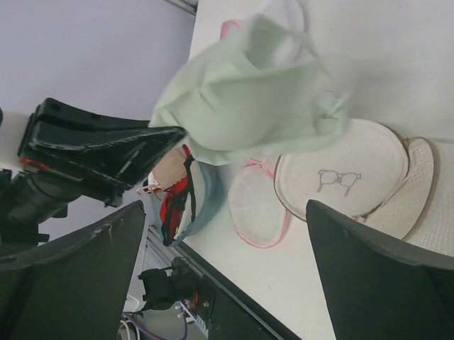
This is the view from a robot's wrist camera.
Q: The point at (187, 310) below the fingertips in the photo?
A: yes
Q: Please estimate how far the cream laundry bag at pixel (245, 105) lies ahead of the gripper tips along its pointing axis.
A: around 11.9cm
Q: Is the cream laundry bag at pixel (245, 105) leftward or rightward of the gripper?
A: right
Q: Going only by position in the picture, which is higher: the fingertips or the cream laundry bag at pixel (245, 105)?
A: the cream laundry bag at pixel (245, 105)
